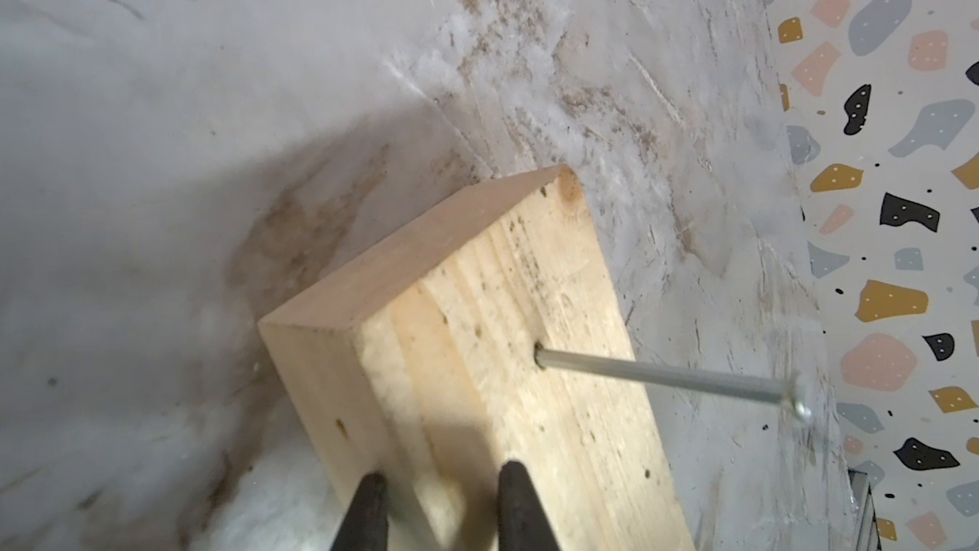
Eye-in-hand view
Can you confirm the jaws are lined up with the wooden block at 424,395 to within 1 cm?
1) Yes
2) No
2
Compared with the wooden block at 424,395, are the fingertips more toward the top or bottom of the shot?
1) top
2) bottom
2
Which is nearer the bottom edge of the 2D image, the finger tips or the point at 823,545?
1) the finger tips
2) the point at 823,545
2
